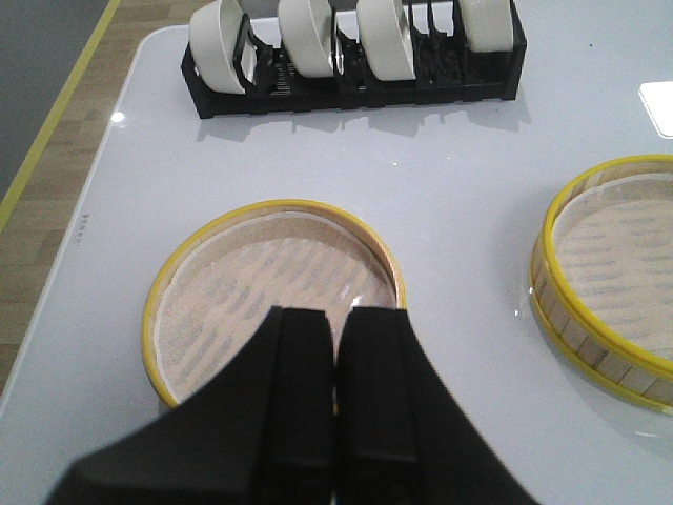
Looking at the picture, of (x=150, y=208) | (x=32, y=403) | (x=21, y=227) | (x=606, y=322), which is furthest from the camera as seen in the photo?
(x=21, y=227)

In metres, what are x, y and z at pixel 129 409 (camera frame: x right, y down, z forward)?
(-0.181, 0.158, 0.453)

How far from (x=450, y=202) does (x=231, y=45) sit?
0.33 meters

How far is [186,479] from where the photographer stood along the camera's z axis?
62 millimetres

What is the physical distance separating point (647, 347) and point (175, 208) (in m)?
0.48

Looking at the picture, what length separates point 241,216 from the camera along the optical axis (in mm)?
498

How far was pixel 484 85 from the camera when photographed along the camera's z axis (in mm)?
627

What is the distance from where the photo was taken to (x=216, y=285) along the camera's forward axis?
1.601 feet

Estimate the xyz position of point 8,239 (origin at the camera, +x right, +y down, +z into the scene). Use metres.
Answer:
(-1.126, 0.035, 1.782)

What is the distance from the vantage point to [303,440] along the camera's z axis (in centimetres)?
7.4

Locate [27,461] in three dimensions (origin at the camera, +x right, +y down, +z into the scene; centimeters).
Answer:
(-25.9, 19.4, 43.3)

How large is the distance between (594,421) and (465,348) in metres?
0.11

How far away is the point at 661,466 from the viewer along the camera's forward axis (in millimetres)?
383

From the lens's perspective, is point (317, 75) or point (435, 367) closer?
point (435, 367)

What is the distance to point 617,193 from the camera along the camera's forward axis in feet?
1.61

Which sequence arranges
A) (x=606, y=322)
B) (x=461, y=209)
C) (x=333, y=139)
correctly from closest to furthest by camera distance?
(x=606, y=322) → (x=461, y=209) → (x=333, y=139)

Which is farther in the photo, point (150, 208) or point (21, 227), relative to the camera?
point (21, 227)

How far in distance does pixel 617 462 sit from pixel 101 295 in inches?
18.99

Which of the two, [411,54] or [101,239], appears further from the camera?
[411,54]

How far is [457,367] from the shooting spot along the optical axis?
444 millimetres

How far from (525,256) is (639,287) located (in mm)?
100

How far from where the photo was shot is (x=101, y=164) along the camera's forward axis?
64.0 cm

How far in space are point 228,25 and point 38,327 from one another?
0.40 m
